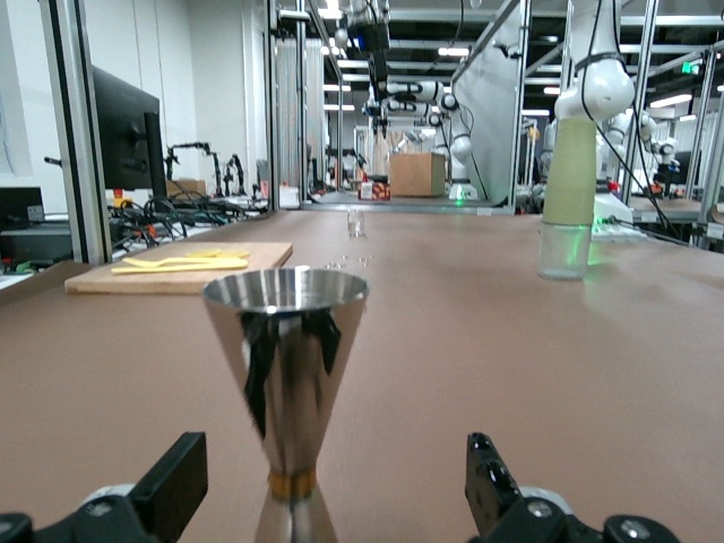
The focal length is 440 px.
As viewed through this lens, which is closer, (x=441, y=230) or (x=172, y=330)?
(x=172, y=330)

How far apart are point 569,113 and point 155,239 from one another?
3.425 ft

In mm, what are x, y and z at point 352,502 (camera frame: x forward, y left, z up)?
(203, 7, -106)

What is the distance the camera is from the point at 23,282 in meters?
0.575

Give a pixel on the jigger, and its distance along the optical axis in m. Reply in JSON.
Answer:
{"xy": [285, 341], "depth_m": 0.108}

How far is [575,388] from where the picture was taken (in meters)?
0.317

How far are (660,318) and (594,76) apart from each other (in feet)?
2.458

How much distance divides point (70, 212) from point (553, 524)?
2.474 ft

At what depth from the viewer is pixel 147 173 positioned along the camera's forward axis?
143.5cm

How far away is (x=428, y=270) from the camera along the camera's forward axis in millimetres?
708

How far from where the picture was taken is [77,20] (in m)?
0.610

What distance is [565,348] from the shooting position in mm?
394

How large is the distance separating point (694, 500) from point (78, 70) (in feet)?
2.623

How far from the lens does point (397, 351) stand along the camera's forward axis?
0.382 metres

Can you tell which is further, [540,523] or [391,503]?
[391,503]

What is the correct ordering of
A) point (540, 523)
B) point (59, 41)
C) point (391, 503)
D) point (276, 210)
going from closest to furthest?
point (540, 523) → point (391, 503) → point (59, 41) → point (276, 210)

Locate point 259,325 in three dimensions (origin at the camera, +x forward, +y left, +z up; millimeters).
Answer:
(106, 26, -12)

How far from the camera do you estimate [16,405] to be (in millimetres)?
283
